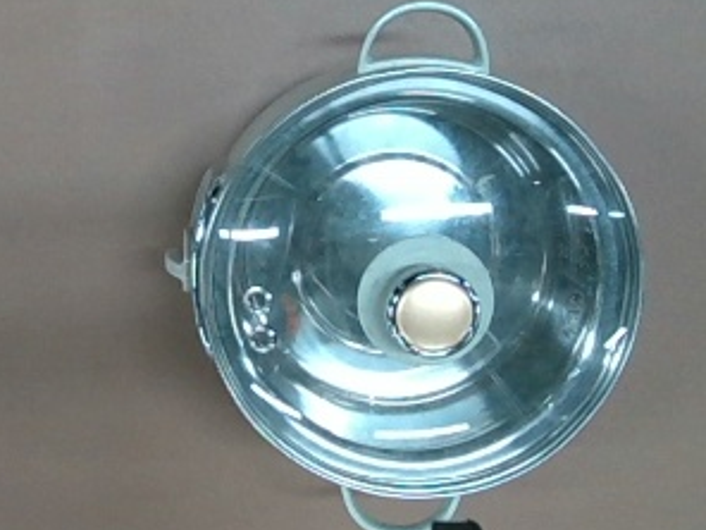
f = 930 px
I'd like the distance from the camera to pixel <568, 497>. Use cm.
69.5 cm
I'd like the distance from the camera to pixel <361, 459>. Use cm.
54.6 cm
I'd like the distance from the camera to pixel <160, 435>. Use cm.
66.0 cm
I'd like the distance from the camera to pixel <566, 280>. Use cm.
58.0 cm
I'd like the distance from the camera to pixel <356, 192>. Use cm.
61.2 cm
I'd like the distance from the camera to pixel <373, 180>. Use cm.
61.1 cm
